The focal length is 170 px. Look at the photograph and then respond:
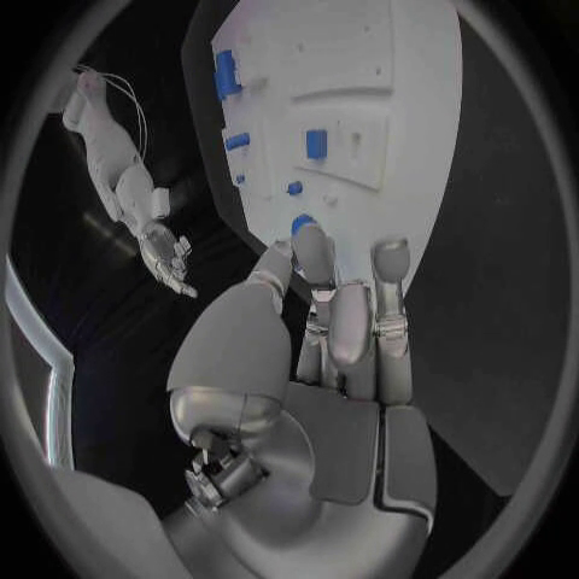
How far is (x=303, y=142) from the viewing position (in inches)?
6.01

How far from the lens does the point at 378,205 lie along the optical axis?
131 millimetres

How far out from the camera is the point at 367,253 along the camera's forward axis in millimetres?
167

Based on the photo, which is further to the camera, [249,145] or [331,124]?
[249,145]

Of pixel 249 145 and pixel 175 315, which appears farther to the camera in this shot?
pixel 175 315

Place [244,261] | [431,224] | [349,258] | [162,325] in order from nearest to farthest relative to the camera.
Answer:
[431,224] < [349,258] < [162,325] < [244,261]

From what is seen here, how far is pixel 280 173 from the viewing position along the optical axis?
0.707 ft

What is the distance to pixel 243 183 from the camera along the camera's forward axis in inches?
11.87

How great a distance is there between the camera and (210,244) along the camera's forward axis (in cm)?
132.5

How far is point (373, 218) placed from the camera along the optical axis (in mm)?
142

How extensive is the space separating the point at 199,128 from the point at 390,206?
640 millimetres

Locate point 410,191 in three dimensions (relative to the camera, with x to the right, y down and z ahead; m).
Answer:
(0.095, -0.063, 0.101)

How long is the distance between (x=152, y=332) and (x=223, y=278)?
1.882ft

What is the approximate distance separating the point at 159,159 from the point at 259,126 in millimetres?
923

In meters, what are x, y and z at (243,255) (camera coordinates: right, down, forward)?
(-0.371, -0.207, 1.187)

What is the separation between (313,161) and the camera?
156mm

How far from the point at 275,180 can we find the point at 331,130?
0.427ft

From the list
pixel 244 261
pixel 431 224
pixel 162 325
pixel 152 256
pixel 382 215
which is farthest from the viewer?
pixel 244 261

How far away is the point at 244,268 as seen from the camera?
109.5cm

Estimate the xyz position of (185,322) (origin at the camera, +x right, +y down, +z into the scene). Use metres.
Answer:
(-0.643, 0.160, 0.849)

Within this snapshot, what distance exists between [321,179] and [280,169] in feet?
0.26

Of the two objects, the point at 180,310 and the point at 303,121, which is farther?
the point at 180,310

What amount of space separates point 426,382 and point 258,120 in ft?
1.24
